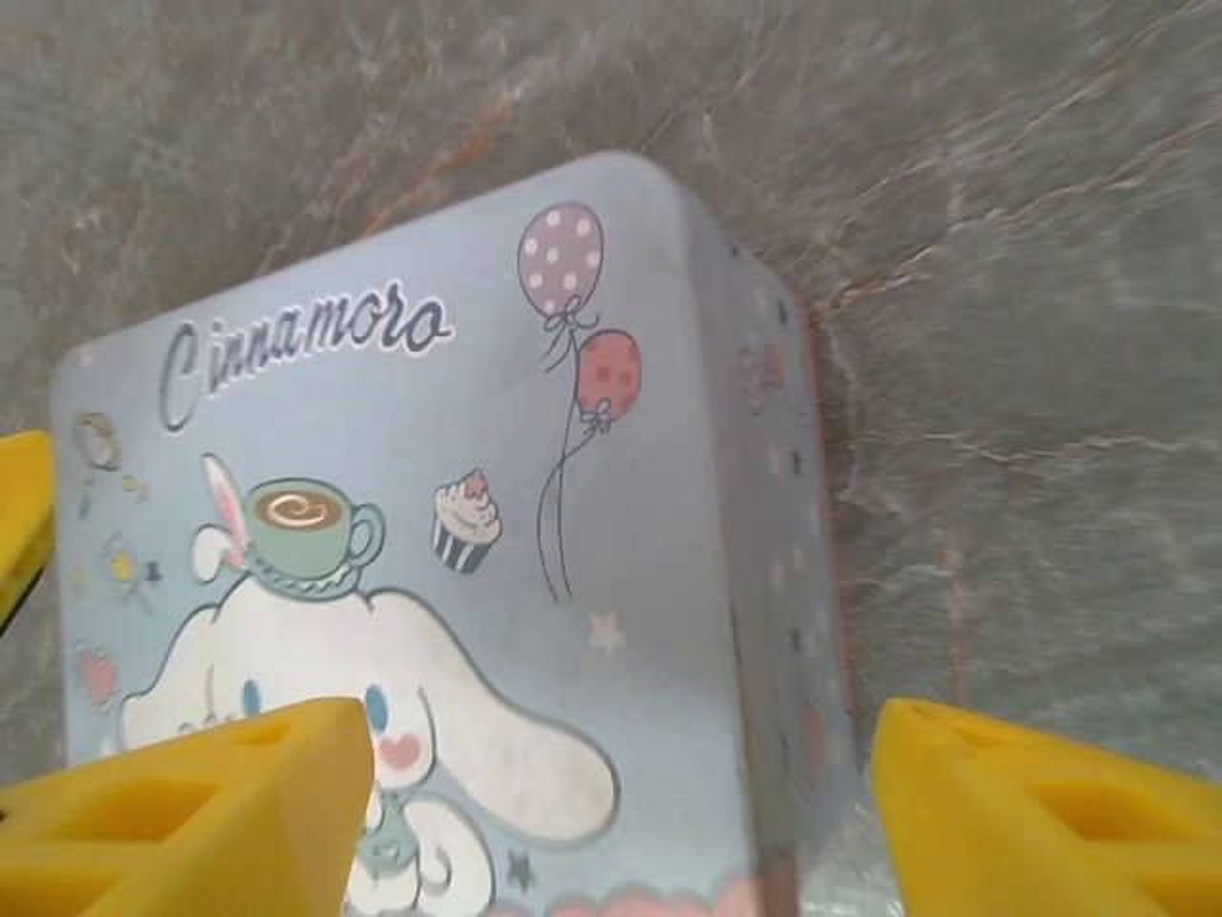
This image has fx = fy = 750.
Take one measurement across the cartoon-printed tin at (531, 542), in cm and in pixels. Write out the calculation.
Physical size ≈ 18.3 cm
Edges: (58, 570), (826, 526)
Size in pixels = √((826 − 58)² + (570 − 526)²) = 769 px
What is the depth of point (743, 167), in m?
0.178
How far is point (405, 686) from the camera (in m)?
0.126
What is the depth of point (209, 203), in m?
0.280
